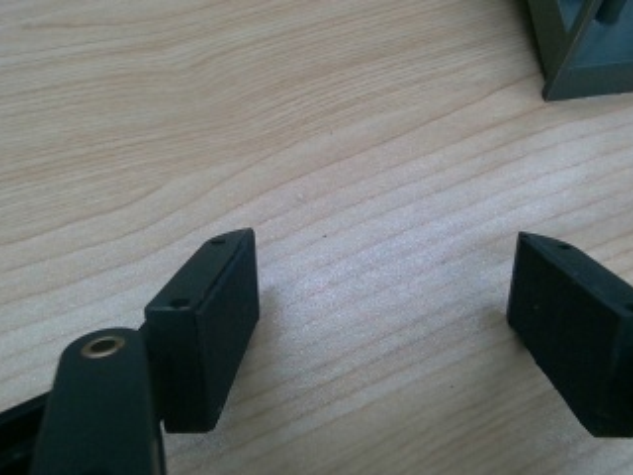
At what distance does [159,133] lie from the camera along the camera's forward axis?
0.143 m

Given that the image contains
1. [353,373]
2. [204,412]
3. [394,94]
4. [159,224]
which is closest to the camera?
[204,412]

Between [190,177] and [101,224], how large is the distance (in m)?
0.028

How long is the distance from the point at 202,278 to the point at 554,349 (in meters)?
0.065

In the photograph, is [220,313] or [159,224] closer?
[220,313]

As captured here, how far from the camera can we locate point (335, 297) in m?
0.114

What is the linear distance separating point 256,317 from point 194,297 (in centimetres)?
4.2

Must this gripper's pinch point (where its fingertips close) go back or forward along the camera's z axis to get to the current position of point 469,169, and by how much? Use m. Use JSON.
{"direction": "forward", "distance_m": 0.018}

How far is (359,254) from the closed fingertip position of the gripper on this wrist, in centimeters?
0.9

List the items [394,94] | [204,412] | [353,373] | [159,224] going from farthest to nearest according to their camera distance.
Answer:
[394,94] → [159,224] → [353,373] → [204,412]

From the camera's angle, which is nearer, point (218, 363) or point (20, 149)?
point (218, 363)

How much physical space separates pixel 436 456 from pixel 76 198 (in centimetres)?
12.1

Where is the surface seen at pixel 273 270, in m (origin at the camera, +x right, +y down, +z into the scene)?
(-0.011, 0.009, 0.118)

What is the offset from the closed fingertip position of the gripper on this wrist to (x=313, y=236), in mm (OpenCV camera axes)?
(-18, -8, 10)

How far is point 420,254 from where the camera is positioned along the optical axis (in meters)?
0.118

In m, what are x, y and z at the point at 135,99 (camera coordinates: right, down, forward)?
(-0.062, -0.047, 0.150)

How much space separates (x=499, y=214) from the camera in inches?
4.83

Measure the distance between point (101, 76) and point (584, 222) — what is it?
0.167 metres

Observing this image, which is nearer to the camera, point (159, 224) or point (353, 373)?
point (353, 373)

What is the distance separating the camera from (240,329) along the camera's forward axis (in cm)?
8.3

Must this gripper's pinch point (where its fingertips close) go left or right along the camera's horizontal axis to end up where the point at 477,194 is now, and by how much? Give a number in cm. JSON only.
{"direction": "right", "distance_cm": 3.1}

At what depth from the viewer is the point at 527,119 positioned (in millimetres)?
139

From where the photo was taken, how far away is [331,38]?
0.531ft

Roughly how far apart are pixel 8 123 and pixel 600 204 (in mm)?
190

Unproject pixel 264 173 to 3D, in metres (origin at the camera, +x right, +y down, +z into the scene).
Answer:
(-0.016, -0.020, 0.133)

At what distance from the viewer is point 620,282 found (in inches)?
2.72

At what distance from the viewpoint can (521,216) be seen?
122mm
